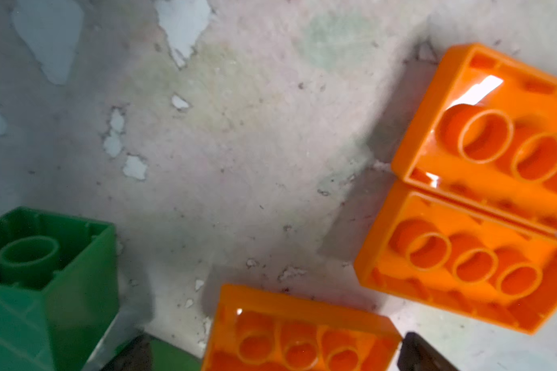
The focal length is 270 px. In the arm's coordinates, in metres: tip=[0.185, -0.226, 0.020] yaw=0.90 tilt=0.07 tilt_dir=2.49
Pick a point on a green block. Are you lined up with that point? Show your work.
Green block: at (15, 295)
Spot straight below the gripper: (273, 342)
Offset right in the image ≈ -0.061 m
Offset up in the image ≈ 0.036 m
Image right, in the arm's axes = (cos(yaw), sin(yaw)) = (cos(0.90), sin(0.90)) = (0.622, 0.783)
Image up, in the arm's axes = (-sin(yaw), cos(yaw)) = (-0.783, 0.622)
Move = offset right · image right + offset up · image up = -0.061 · (0.622, 0.783) + 0.036 · (-0.783, 0.622) = (-0.066, -0.025) m
New position = tip + move = (0.185, -0.226) + (-0.066, -0.025) = (0.119, -0.251) m
Distance to move = √((-0.066)² + (-0.025)²) = 0.071 m
Lined up (within 0.02 m)? 0.071 ≥ 0.02, so no
